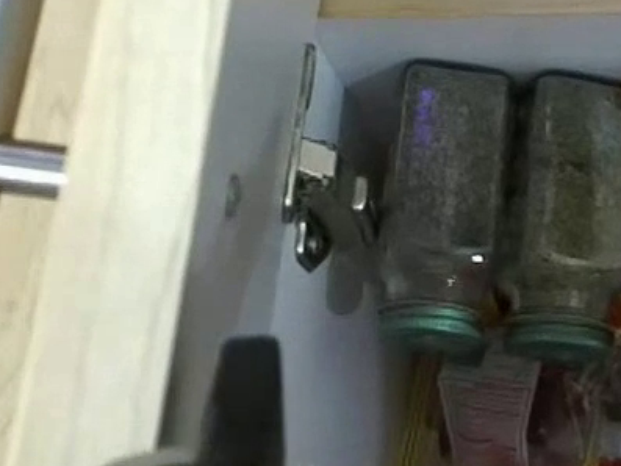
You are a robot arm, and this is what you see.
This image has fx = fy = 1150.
I'm checking: the point at column 371, row 86 further than 30 cm from the camera? True or false?
Answer: true
Which is more close to camera, the point at column 501, row 405 or the point at column 598, row 305?
Answer: the point at column 598, row 305
What's the distance from my viewpoint to the point at column 13, row 41?
Answer: 22.4 cm
